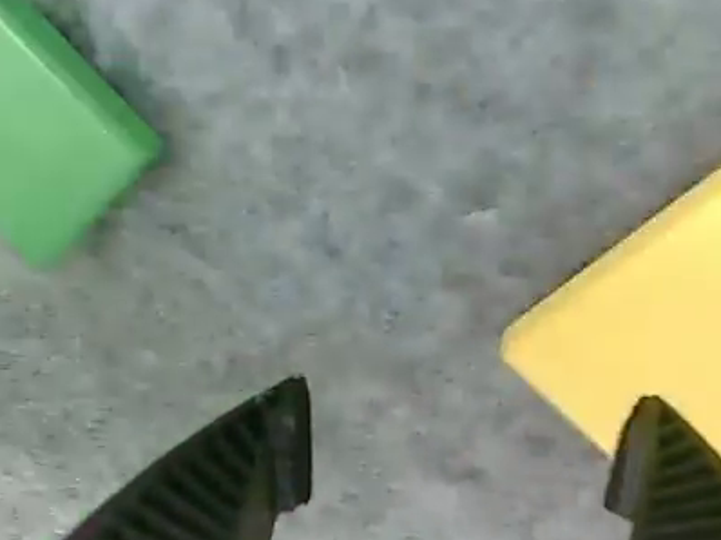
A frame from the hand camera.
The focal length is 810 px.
In terms of distance to the camera, which is greater: point (167,470) or the green square at (29,129)? Tell me briefly.
=> The green square at (29,129), it's more distant.
Quick one: depth of point (38,183)? Give it in cm. No need to be exact. Tell me briefly.
=> About 14 cm.
Please tell me the depth of point (424,144) as seen from the camera. Give it in cm. No need to be exact. Tell me briefly.
=> 13 cm from the camera.
What depth does the camera see point (636,298) at? Give it in cm. No need to be exact. Tell me briefly.
=> I'd estimate 13 cm.
Compute the norm of the vector from the green square at (29,129) to point (38,183). Give it in cm. No need to be exact. Tell me briefly.
=> I'd say 1 cm.
How far into the scene is point (326,180), counting from the camera? Give it in cm. No need to be exact. Tell me briefly.
=> It's 14 cm away.
